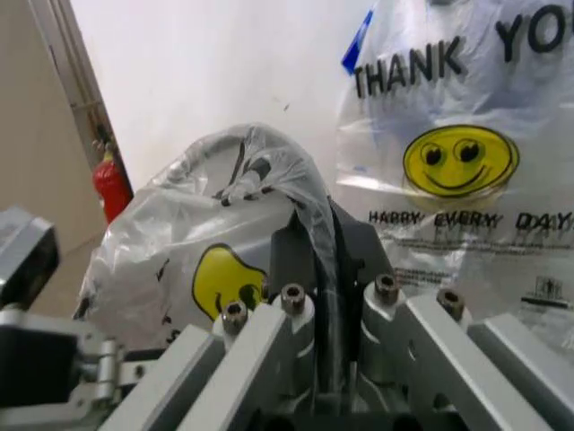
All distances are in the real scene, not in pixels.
Could you work out the distance between the spot at (234,291) and the spot at (171,282)? A rough figure will do. Answer in a sentence.
The distance from the spot at (234,291) to the spot at (171,282) is 4 centimeters.
Find which of the spot at (500,23) and the spot at (234,291) lies farther from the camera. Answer in a sentence.
Measured from the camera, the farther of the spot at (500,23) and the spot at (234,291) is the spot at (500,23).
Need depth of the spot at (258,147) from the camera. A rough figure will do. Answer in a sentence.
The spot at (258,147) appears at a camera distance of 14 centimeters.
I'd like the distance from the camera to the spot at (69,159). A rough figure will do. Answer in a sentence.
The depth of the spot at (69,159) is 195 centimeters.
What is the distance between the camera and the spot at (204,21)? A rough figure will do. Answer in a sentence.
The spot at (204,21) sits 50 centimeters from the camera.
What's the z-distance of the spot at (183,124) from the camera? A rough figure will do. Answer in a sentence.
Along the camera's viewing axis, the spot at (183,124) is 61 centimeters out.
